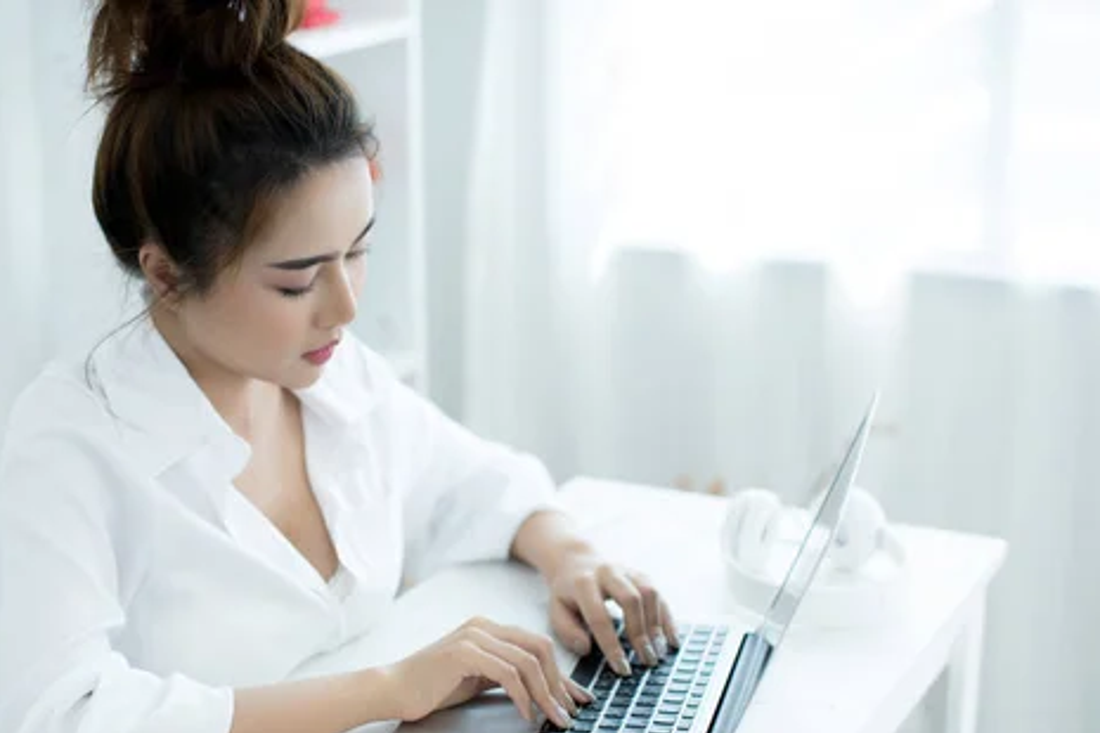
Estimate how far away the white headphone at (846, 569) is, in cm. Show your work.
Edges: (722, 557), (905, 557)
Physical span across the line of sight ~ 17.3 cm
Span in pixels = 905 - 722 = 183 px
Focal length ~ 1840 px
Depth = focal length * physical span / span in pixels = 1840 * 17.3 / 183 = 173.9 cm
